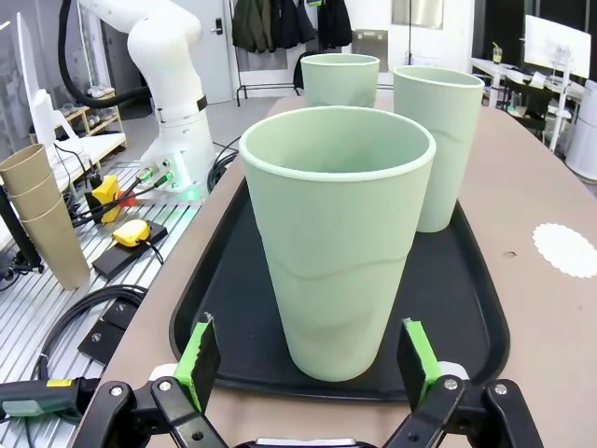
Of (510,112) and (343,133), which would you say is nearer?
(343,133)

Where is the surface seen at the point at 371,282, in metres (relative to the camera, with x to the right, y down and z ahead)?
(0.032, 0.021, 0.149)

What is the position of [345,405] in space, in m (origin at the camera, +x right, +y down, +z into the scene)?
(0.031, 0.113, 0.204)

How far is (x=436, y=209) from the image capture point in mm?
319

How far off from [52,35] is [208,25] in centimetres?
190.9

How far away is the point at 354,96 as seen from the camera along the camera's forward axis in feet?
1.06

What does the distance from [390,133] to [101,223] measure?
0.69 m

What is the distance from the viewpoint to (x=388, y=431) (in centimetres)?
18.6

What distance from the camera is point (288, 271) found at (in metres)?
0.15

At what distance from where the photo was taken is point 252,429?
0.19 m

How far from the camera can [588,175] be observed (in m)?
2.11

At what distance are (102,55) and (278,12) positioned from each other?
9.044 ft

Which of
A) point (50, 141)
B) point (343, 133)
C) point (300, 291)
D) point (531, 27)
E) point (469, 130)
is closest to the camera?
point (300, 291)

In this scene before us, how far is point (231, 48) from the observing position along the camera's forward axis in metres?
3.60

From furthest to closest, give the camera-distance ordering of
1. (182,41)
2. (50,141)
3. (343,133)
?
(50,141), (182,41), (343,133)

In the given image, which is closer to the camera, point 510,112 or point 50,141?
point 50,141

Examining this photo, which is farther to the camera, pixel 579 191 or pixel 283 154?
pixel 579 191

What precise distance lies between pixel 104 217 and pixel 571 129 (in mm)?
3441

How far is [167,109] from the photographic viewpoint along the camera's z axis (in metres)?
0.63

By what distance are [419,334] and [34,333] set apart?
0.59m

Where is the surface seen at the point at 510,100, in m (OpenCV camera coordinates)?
(1.790, -1.147, 2.320)

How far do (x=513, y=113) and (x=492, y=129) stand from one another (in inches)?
85.54

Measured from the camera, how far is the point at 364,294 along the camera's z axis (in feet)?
0.50
